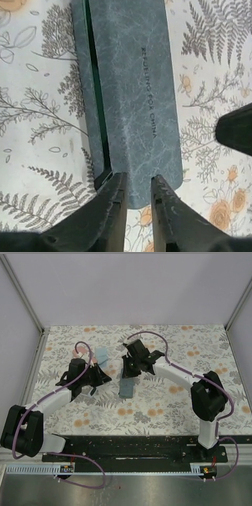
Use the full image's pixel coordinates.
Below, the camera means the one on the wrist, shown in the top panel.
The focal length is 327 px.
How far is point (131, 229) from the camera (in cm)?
28.8
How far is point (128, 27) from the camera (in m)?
0.22
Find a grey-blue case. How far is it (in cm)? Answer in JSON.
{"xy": [128, 86], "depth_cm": 22.5}
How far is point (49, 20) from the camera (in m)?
0.23
